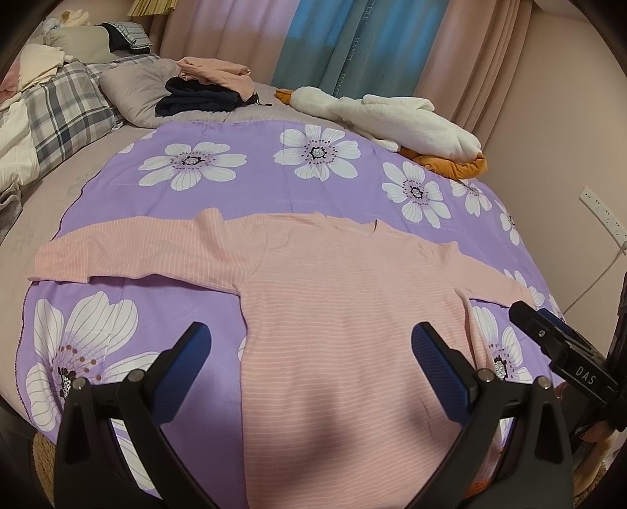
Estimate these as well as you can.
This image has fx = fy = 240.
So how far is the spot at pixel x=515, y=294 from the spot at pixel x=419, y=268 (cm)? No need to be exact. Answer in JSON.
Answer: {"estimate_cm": 34}
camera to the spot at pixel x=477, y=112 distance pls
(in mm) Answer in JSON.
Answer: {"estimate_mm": 1136}
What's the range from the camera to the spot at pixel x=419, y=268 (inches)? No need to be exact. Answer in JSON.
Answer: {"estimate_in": 16}
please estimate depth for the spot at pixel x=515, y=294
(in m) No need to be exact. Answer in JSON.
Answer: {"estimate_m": 0.45}
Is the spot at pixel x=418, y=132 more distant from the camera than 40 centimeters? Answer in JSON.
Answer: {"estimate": true}
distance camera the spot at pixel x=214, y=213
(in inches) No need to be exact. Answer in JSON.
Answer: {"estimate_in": 12}
